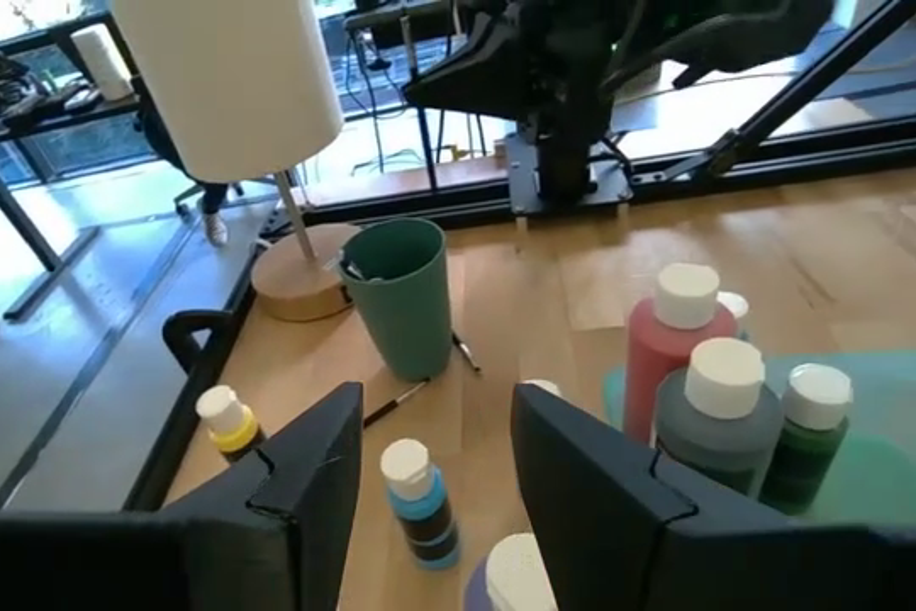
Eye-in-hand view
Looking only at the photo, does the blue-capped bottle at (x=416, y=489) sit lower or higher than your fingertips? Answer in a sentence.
In the photo, the blue-capped bottle at (x=416, y=489) appears lower than the fingertips.
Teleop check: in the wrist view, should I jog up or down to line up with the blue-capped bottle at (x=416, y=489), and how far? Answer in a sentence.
Viewed through the wrist-mounted camera, the blue-capped bottle at (x=416, y=489) is displaced vertically from the gripper's boresight by 13.7 centimetres down.
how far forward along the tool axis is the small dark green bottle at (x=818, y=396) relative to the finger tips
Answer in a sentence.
Measured along the approach axis, the fingertips are short of the small dark green bottle at (x=818, y=396) by 14.4 centimetres.
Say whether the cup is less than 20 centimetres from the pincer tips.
no
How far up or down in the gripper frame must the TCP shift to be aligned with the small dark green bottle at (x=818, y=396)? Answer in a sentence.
In the tool frame, the vertical correction needed to align with the small dark green bottle at (x=818, y=396) is 7.7 centimetres down.
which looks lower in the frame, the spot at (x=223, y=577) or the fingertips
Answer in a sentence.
The spot at (x=223, y=577) is lower in the frame.
